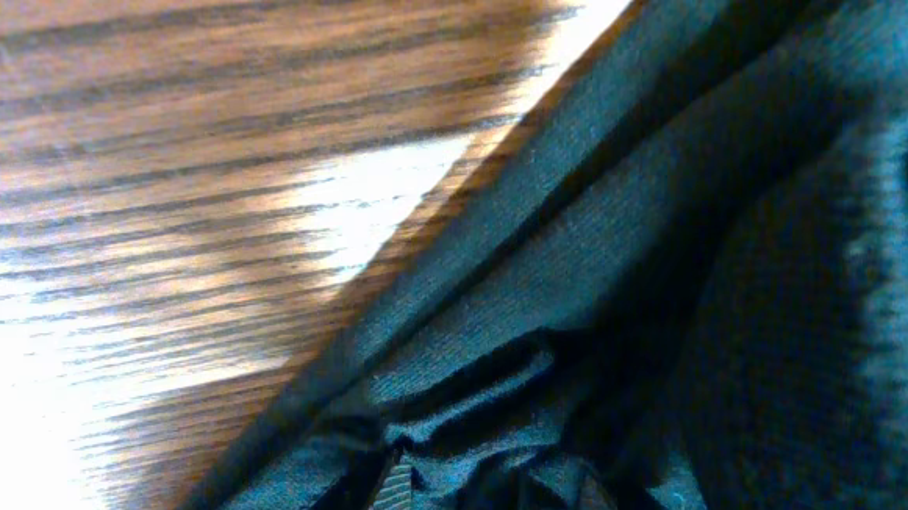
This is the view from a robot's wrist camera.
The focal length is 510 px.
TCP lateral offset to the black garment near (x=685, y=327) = right 3 cm
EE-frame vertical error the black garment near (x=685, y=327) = up 3 cm
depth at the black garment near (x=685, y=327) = 8 cm
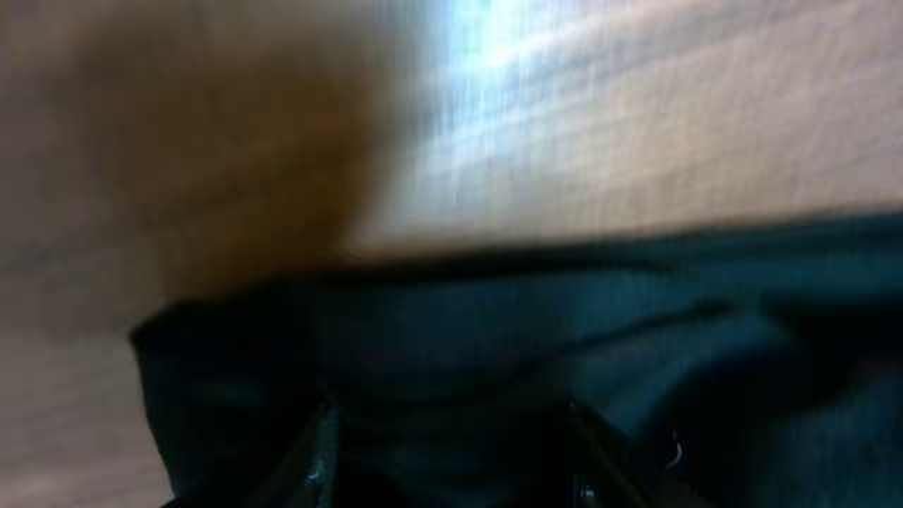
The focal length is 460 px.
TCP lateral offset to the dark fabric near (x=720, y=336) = right 7 cm
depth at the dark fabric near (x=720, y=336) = 12 cm
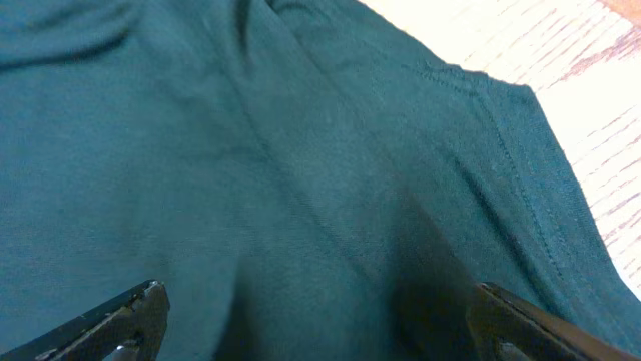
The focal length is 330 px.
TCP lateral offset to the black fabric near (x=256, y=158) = left 3 cm
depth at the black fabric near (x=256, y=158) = 17 cm
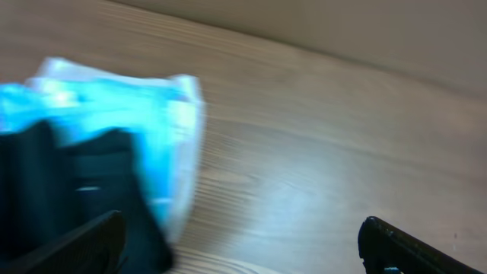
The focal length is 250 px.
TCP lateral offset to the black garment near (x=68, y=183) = left 20 cm
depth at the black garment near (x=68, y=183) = 28 cm
